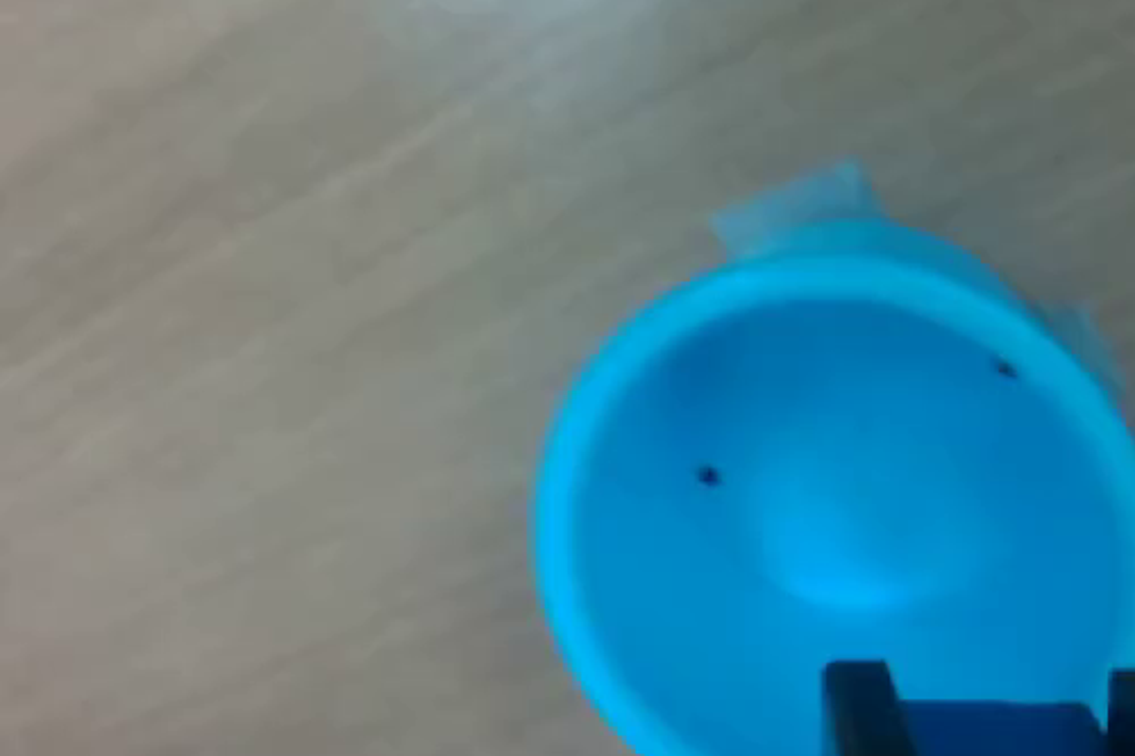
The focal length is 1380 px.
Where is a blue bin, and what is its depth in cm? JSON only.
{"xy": [841, 455], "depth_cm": 29.0}
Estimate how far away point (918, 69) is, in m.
0.28
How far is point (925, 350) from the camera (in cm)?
28.1
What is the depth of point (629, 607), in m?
0.25
